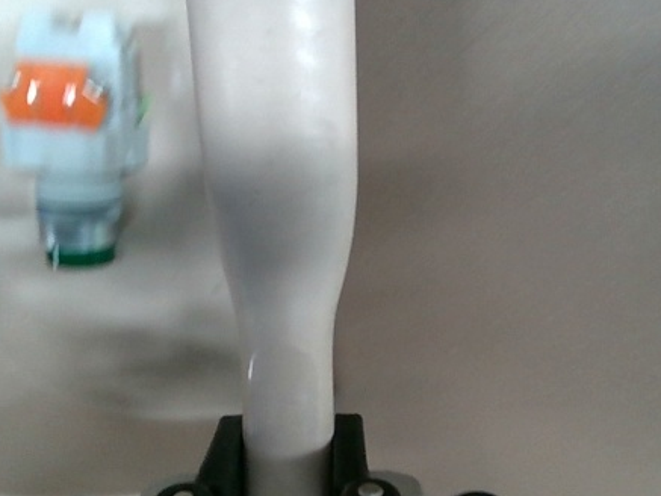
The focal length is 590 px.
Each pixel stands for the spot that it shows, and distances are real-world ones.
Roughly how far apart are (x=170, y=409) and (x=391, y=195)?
0.126 metres

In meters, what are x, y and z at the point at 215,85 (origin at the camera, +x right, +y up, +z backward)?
(-0.027, 0.038, -0.136)

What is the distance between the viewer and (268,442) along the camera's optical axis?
0.507ft

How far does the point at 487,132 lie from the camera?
0.194m

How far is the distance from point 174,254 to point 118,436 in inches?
3.10

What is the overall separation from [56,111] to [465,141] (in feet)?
0.458

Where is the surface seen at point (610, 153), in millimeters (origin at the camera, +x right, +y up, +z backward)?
(91, 31, -189)

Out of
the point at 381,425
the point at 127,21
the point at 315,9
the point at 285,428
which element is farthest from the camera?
the point at 381,425

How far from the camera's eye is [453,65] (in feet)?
0.622

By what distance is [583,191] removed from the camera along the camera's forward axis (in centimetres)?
19.3

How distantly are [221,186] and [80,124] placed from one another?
0.086 metres

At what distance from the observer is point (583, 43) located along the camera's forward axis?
181 millimetres

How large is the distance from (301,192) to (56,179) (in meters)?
0.112

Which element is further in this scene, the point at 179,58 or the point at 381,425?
the point at 381,425

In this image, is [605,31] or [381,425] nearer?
[605,31]

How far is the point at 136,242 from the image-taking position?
0.224 meters

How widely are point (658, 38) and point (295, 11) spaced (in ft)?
0.389

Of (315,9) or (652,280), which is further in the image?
(652,280)

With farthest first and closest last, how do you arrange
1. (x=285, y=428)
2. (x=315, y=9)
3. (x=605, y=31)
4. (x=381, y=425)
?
(x=381, y=425), (x=605, y=31), (x=285, y=428), (x=315, y=9)

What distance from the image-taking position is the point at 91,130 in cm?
20.2

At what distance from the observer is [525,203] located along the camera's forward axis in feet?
0.648

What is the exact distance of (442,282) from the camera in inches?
8.29

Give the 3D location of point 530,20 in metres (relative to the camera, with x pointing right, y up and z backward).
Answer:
(0.063, 0.072, -0.182)
